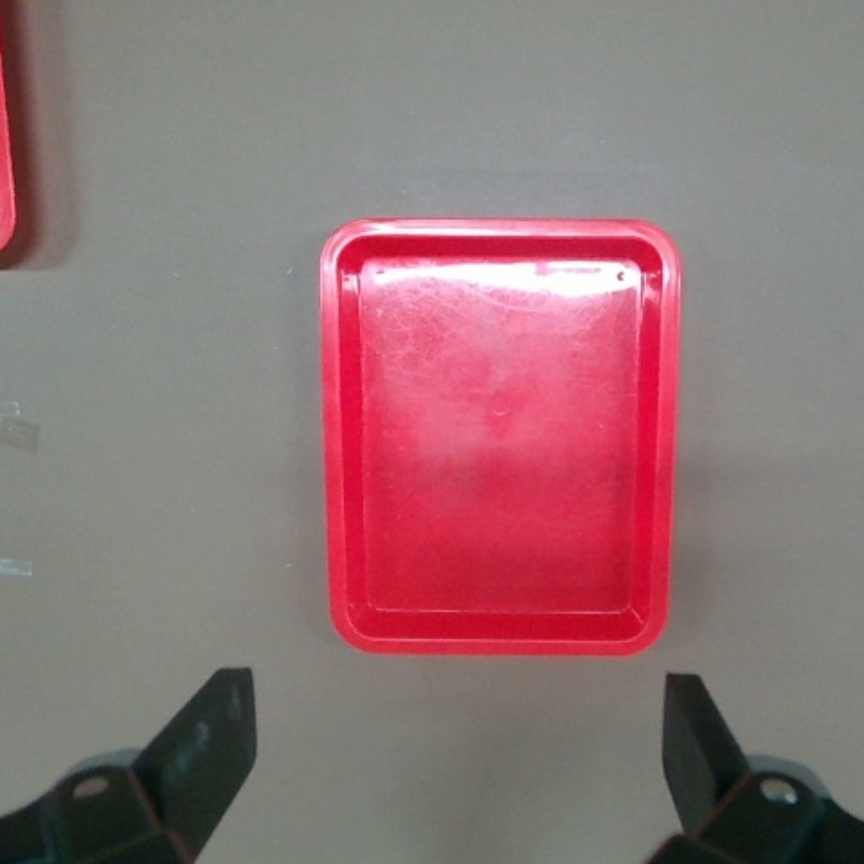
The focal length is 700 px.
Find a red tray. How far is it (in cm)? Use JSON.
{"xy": [501, 355], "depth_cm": 54.5}
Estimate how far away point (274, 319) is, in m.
0.545
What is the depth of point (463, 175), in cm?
52.9
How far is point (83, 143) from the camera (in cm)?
52.9
